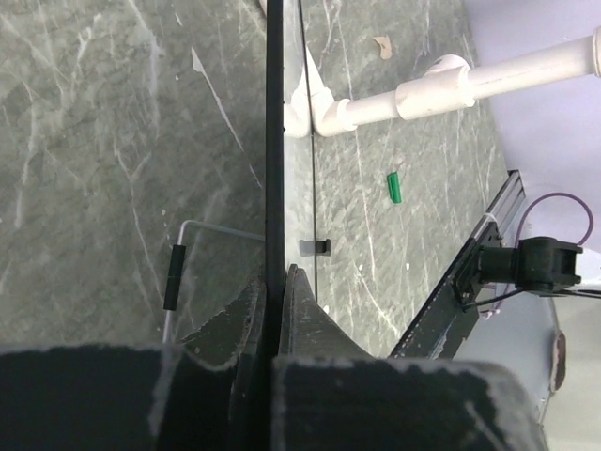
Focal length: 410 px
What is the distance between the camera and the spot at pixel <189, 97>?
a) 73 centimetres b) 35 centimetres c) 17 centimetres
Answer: b
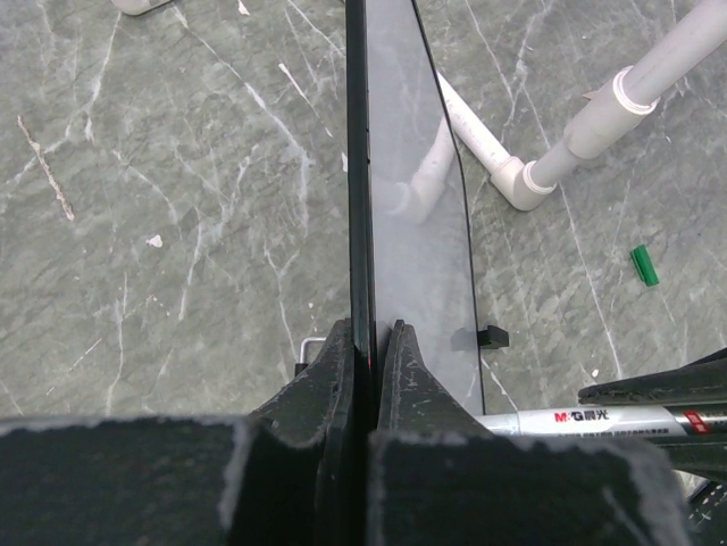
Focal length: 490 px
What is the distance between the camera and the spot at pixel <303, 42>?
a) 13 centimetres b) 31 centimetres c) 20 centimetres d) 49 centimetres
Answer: d
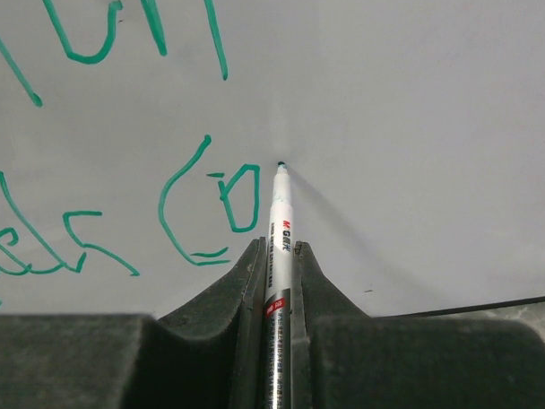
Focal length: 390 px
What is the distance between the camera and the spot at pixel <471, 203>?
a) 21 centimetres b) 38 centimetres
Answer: a
